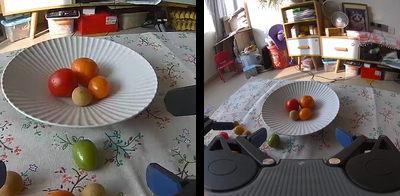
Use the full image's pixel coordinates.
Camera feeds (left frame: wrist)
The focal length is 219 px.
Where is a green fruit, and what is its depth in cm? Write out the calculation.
Location: (85, 155)
Opposite edges: (84, 139), (86, 170)
Size in pixels = √((86 - 84)² + (170 - 139)²) = 31 px
Physical size ≈ 3.2 cm
Depth = focal length · physical size / size in pixels = 219 · 3.2 / 31 = 22.6 cm
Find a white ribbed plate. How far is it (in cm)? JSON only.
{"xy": [23, 100], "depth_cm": 25.6}
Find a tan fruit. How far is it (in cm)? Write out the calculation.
Location: (81, 96)
Opposite edges: (77, 87), (85, 106)
Size in pixels = √((85 - 77)² + (106 - 87)²) = 21 px
Physical size ≈ 2.5 cm
Depth = focal length · physical size / size in pixels = 219 · 2.5 / 21 = 26.1 cm
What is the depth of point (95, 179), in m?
0.218
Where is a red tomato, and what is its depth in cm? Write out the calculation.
Location: (61, 82)
Opposite edges: (48, 88), (76, 78)
Size in pixels = √((76 - 48)² + (88 - 78)²) = 30 px
Physical size ≈ 3.9 cm
Depth = focal length · physical size / size in pixels = 219 · 3.9 / 30 = 28.5 cm
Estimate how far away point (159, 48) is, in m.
0.410
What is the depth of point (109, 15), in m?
1.137
